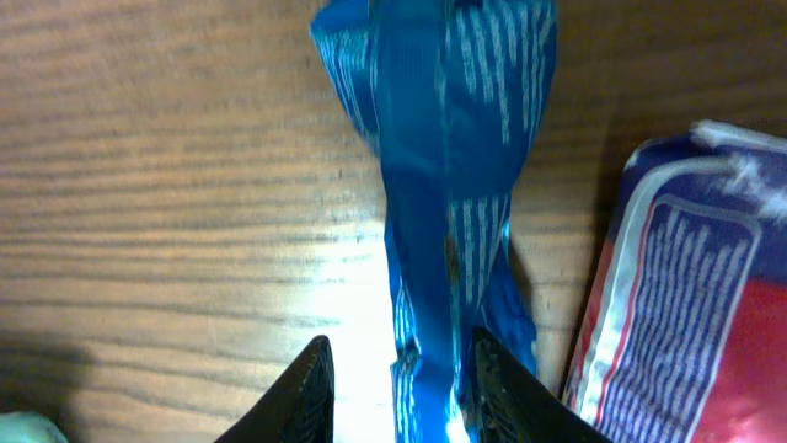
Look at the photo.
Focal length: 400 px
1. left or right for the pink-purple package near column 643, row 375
right
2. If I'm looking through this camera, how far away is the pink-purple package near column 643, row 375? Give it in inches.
3.6
